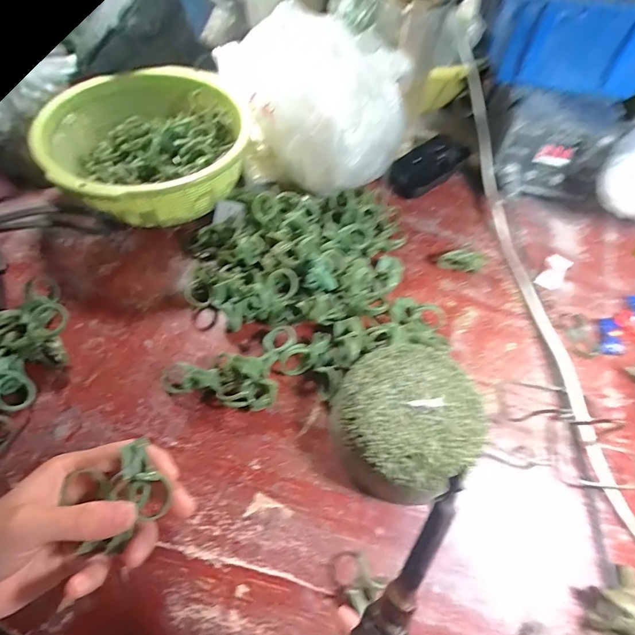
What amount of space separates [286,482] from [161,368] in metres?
0.138

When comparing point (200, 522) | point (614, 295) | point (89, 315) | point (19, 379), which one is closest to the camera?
point (200, 522)

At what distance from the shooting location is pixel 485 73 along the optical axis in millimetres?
477

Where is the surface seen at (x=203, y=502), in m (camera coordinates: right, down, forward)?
(-0.079, 0.128, 0.266)

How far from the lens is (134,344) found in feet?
1.080

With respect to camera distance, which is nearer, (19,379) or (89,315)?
(19,379)

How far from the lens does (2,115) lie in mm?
381

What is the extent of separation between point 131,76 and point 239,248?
257mm

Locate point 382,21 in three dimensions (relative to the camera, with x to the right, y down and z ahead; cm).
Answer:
(6.6, -29.9, 38.5)

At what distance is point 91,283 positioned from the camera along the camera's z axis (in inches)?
14.08

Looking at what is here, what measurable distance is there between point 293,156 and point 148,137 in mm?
144

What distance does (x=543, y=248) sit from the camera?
0.405 meters

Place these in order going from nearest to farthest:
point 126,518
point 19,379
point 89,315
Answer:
point 126,518 < point 19,379 < point 89,315

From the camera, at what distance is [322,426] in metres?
0.298

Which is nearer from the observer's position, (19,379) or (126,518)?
(126,518)

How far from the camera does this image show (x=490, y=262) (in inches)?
15.61

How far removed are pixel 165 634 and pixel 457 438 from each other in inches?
8.42

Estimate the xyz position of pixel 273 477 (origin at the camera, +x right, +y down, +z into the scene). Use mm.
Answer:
(-32, 116, 277)

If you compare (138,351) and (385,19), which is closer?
(138,351)

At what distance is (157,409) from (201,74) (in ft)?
1.280

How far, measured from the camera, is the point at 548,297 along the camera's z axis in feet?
1.228

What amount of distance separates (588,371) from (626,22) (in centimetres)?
33.6

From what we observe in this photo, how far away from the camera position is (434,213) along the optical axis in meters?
0.434
